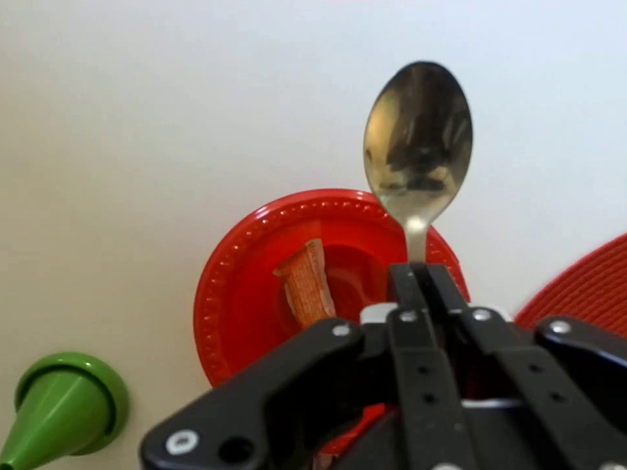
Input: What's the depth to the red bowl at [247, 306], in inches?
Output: 11 inches.
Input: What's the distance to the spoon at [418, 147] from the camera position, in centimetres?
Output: 16 centimetres.
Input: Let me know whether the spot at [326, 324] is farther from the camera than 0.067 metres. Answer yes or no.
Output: Yes.
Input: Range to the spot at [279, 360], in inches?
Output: 4 inches.
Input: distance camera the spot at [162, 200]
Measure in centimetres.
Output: 29 centimetres.
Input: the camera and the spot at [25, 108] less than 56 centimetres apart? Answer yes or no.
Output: Yes.
